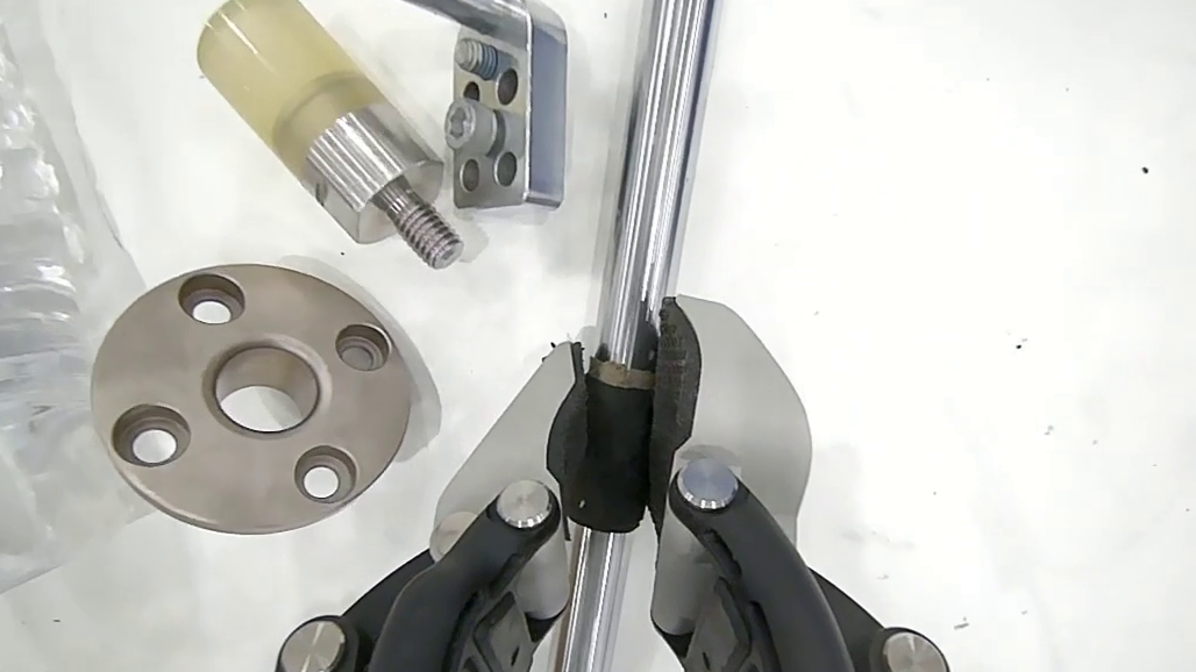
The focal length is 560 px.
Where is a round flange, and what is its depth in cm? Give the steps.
Pixel: (211, 340)
Edges: (251, 265), (251, 533)
Apparent size = 533 - 265 = 268 px
Physical size ≈ 5.6 cm
Depth = focal length * physical size / apparent size = 560 * 5.6 / 268 = 11.7 cm
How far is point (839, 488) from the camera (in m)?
0.132
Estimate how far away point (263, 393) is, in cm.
13.4
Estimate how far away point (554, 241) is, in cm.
12.6
